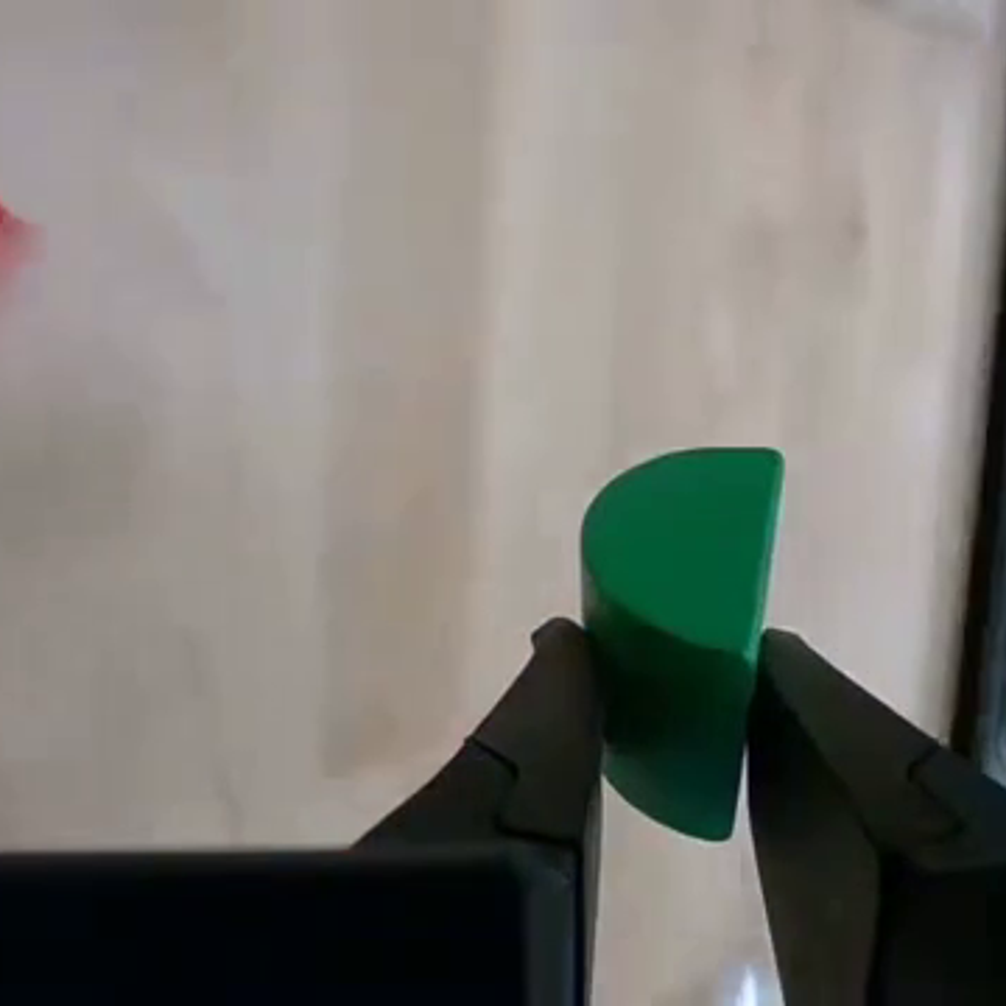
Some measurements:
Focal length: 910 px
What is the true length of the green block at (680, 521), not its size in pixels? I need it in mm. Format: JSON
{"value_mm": 45}
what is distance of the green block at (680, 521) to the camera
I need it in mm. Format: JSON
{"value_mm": 110}
